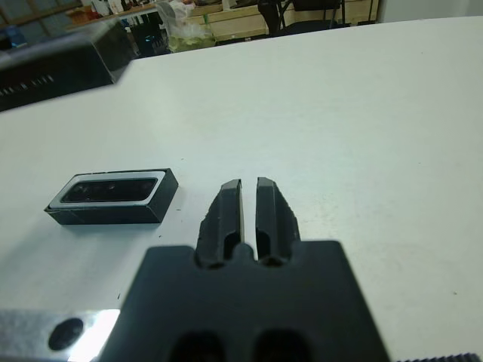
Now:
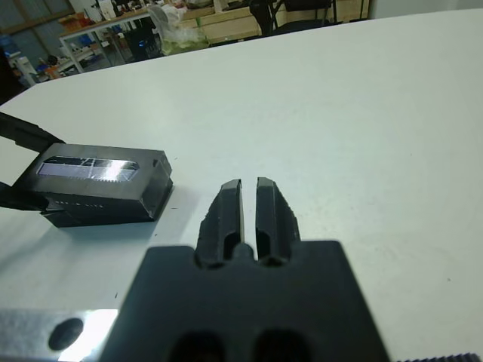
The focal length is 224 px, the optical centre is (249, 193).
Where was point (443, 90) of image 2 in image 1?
[453, 99]
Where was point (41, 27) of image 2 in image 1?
[48, 19]
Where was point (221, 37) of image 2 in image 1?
[228, 34]
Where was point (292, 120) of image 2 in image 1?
[299, 124]
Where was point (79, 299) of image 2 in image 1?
[81, 299]
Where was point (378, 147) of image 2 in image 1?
[386, 155]
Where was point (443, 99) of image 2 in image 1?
[453, 109]
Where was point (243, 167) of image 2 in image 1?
[249, 170]
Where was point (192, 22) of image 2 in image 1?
[199, 18]
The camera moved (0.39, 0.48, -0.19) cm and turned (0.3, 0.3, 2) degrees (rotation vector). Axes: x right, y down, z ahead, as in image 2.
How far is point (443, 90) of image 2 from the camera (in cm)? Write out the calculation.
In image 1: (453, 99)
Lens distortion: small
Without the rotation = (453, 99) rotated by (-0.3, -0.3, -2) degrees = (447, 94)
Shift in x = 447 − 443 = 4 px, too small to triangulate
Depth by eye ≈ 25.5 cm
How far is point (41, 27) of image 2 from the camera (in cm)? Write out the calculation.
In image 1: (48, 19)
Lens distortion: too large to triangulate
Depth by eye ≈ 334.7 cm
